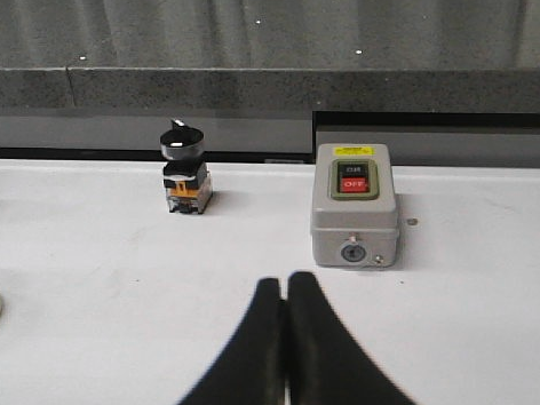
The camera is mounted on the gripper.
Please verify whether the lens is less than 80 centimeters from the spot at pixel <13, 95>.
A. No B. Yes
B
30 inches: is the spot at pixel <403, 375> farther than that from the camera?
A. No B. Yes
A
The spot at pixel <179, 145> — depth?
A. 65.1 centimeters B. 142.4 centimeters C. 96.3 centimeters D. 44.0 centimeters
D
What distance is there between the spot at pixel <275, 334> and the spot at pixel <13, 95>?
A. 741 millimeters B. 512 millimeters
B
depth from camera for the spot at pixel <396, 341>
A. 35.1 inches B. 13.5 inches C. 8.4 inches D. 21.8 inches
B
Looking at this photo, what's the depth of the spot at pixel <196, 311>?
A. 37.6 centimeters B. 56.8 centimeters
A
